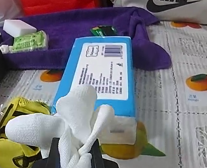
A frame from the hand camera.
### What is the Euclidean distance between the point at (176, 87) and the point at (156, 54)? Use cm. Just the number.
7.0

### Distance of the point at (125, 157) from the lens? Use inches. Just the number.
8.3

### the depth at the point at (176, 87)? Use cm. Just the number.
29.2

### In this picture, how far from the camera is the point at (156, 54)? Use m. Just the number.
0.330

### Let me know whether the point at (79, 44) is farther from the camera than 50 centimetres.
No.

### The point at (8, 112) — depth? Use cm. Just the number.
25.1

